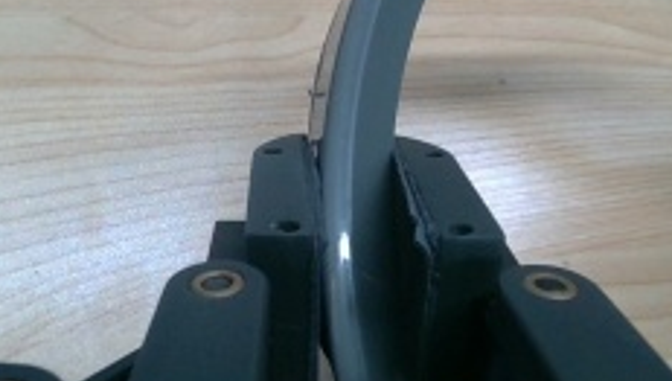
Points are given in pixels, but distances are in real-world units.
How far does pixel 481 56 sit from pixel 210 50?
101 millimetres

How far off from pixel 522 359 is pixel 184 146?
140 millimetres

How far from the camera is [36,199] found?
0.170 metres

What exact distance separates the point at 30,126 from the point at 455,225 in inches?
5.52

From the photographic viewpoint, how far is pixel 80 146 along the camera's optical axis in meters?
0.179

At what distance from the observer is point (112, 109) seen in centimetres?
18.6

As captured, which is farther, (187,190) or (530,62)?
(530,62)

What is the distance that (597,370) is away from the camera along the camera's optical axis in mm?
63

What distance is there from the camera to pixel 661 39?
277mm

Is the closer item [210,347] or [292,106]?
[210,347]

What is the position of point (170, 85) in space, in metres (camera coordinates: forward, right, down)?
(0.195, -0.052, -0.032)

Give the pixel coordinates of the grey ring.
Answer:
[362, 190]

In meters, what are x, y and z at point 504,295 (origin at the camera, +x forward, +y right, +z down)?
(0.077, 0.020, 0.013)

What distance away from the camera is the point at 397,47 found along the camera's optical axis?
11.0 cm

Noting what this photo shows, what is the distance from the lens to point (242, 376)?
0.201 feet

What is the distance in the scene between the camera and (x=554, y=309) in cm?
7.3

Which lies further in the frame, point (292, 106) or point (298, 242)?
point (292, 106)

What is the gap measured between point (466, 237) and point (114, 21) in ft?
0.511
